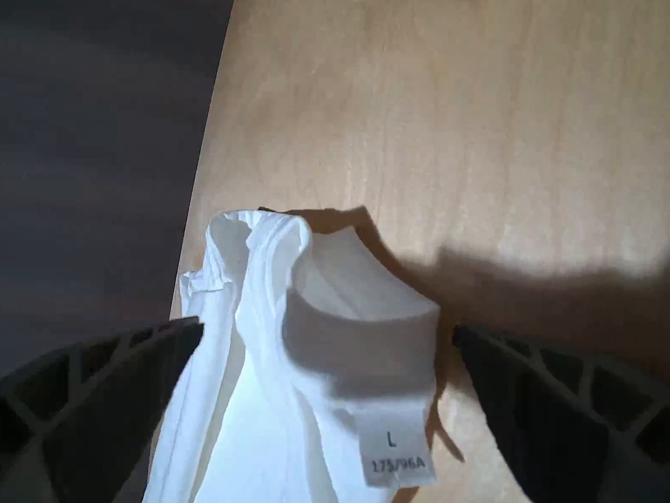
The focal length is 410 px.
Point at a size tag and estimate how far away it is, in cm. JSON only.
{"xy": [393, 449], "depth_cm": 11.6}
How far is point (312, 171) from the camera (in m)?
0.20
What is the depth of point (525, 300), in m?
0.11
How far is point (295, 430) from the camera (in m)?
0.17
